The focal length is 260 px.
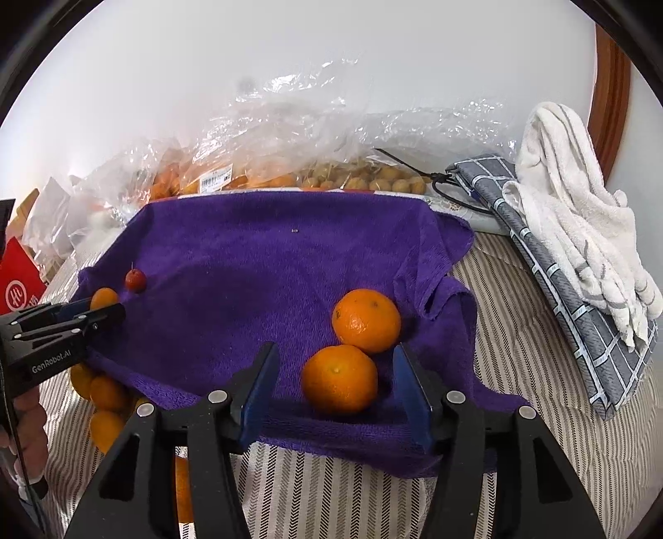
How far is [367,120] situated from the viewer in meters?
0.245

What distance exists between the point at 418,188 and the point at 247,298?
232mm

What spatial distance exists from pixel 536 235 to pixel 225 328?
26.7 centimetres

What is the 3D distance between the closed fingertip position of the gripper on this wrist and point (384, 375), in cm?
3.6

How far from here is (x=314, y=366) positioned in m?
0.125

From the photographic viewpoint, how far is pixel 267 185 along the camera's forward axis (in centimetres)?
28.2

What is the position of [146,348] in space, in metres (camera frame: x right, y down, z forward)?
(-0.150, 0.052, 0.155)

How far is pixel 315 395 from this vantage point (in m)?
0.118

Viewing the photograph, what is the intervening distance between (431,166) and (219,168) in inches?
11.29

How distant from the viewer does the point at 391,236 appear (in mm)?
226

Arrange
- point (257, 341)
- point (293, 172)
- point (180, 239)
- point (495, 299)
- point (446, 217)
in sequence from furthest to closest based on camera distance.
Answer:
1. point (293, 172)
2. point (180, 239)
3. point (446, 217)
4. point (495, 299)
5. point (257, 341)

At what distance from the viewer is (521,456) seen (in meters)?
0.043

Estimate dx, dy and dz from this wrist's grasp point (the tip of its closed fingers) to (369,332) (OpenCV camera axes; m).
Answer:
(0.017, -0.009, 0.010)

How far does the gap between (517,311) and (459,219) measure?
100 mm

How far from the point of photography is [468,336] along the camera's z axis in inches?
5.07

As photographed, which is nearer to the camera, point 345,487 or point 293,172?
point 345,487

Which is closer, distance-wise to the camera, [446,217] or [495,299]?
[495,299]

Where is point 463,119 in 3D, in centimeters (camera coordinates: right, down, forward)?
(13.0, -16.7, 20.0)

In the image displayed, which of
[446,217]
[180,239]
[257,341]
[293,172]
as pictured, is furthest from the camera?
[293,172]

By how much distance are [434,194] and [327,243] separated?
0.146 m

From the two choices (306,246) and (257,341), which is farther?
(306,246)

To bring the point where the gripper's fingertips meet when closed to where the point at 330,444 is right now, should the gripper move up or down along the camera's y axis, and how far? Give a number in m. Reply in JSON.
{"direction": "down", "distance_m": 0.034}

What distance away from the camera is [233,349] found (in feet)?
0.523

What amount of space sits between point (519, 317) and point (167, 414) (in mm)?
239

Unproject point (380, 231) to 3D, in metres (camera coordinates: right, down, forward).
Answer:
(0.040, -0.046, 0.230)

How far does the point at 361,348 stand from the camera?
140mm

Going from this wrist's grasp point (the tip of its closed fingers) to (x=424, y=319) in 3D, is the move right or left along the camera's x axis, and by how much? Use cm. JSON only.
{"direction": "right", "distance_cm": 5.6}
